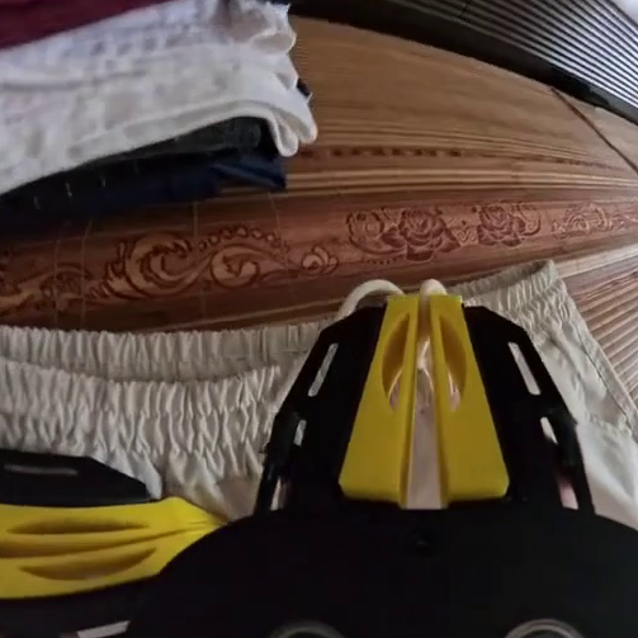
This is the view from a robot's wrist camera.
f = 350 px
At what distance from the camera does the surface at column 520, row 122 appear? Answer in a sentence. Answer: The surface at column 520, row 122 sits 422 mm from the camera.
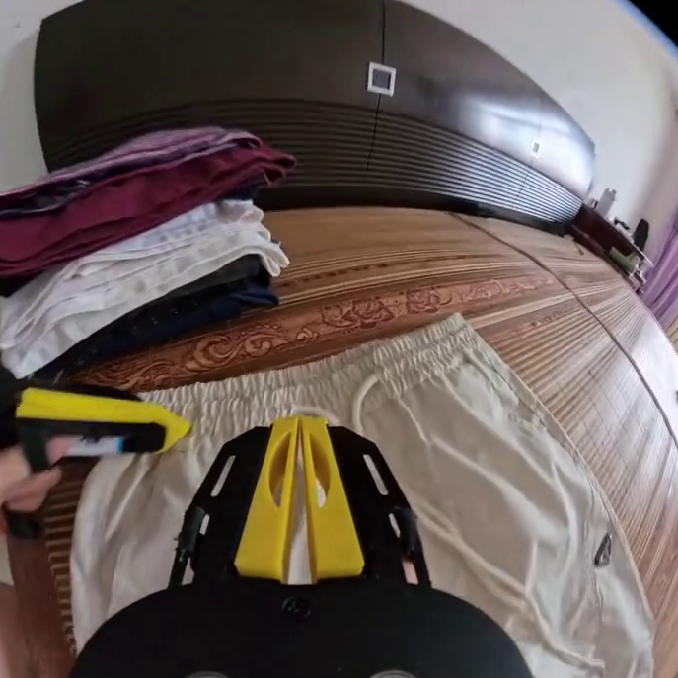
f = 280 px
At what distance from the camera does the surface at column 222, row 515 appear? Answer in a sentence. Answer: The surface at column 222, row 515 sits 60 mm from the camera.
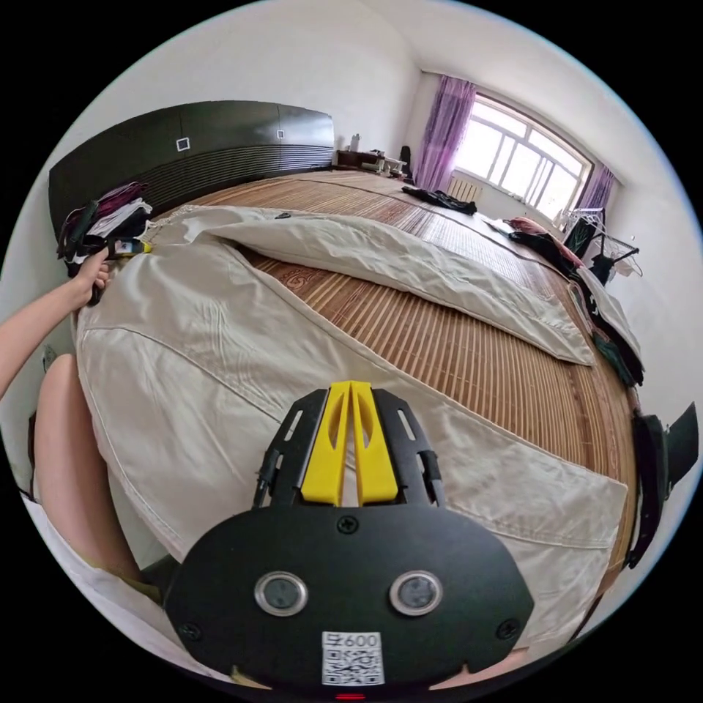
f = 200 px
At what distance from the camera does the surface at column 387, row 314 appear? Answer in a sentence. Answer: The surface at column 387, row 314 sits 277 mm from the camera.
